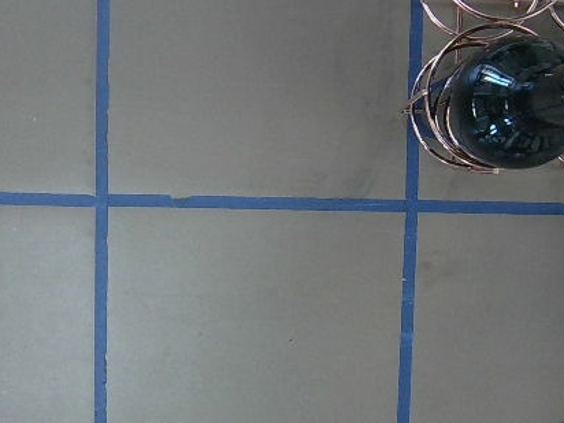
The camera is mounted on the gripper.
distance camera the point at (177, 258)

51.0 cm

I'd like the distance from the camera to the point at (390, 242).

49.9 cm

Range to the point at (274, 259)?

50.6 cm

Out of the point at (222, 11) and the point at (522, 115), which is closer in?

The point at (522, 115)

